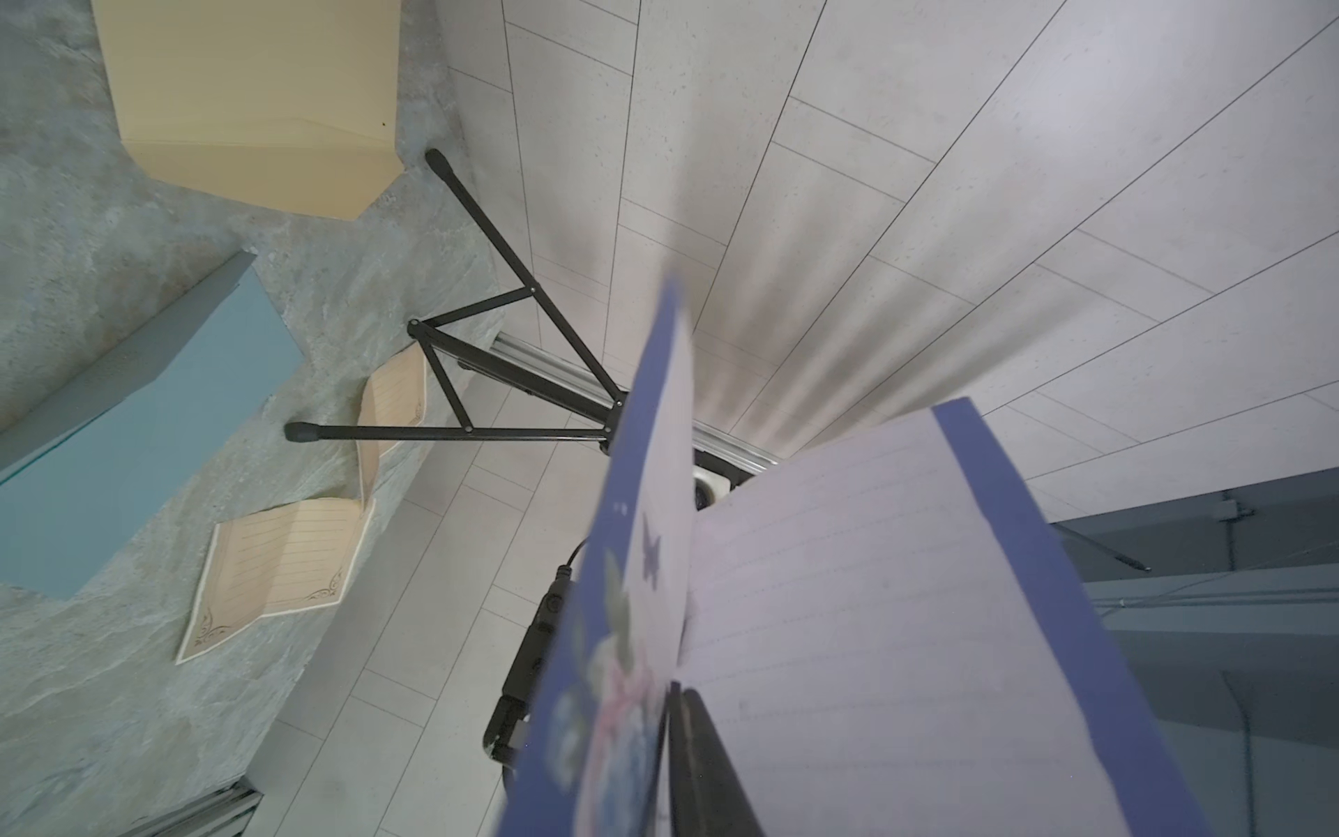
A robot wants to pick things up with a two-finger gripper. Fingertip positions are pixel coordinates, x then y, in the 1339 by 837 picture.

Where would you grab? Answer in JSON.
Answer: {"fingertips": [[349, 158], [356, 225]]}

